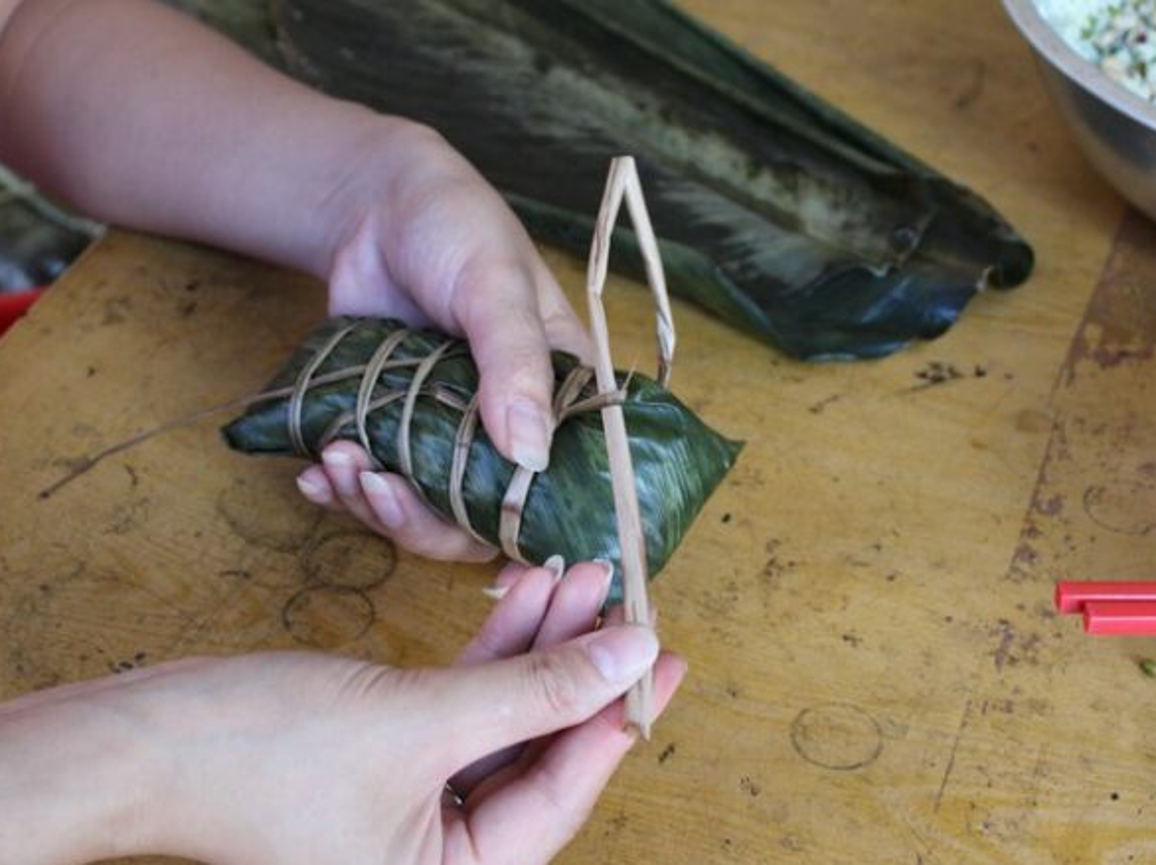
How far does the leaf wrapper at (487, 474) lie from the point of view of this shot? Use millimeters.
777 mm
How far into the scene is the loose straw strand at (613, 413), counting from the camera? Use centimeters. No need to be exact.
72 cm
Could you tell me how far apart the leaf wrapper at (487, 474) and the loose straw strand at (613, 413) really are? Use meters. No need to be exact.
0.07 m
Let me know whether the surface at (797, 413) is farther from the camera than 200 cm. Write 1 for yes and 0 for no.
0
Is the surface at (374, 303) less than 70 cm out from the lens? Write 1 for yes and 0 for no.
0
